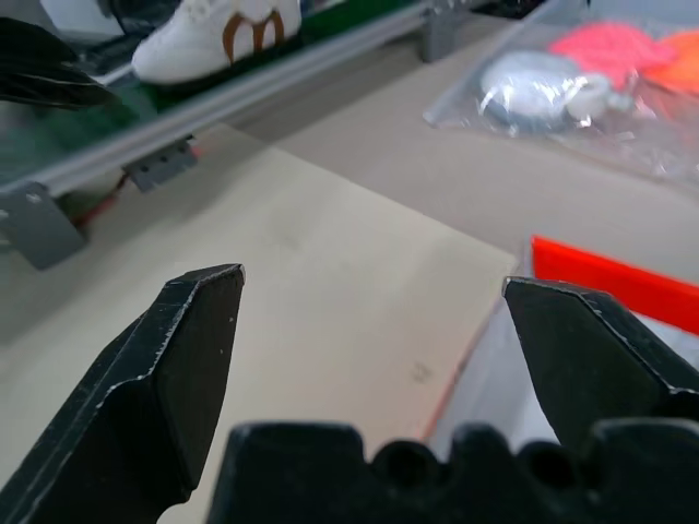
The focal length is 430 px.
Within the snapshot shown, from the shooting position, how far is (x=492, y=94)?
37.3cm

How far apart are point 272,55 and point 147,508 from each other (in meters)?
0.400

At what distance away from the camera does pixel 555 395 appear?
83 millimetres

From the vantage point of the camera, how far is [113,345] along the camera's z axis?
6.3 cm

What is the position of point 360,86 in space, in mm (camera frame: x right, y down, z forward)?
(18, -195, 476)

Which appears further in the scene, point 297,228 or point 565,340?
point 297,228

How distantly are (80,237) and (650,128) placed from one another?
0.447 meters

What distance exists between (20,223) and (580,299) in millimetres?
348

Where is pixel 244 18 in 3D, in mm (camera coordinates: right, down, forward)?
(-85, -206, 359)

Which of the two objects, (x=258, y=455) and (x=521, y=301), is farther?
(x=521, y=301)

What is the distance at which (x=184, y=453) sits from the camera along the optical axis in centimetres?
6.4

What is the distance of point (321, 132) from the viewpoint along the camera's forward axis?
1.377ft

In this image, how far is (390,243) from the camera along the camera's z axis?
0.986ft

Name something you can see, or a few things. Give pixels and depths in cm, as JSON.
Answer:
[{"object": "conveyor", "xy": [274, 82], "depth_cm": 37.8}]

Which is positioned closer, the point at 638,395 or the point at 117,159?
the point at 638,395

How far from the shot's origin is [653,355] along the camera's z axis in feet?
0.208

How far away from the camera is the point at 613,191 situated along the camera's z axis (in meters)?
0.311

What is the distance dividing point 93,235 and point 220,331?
318mm
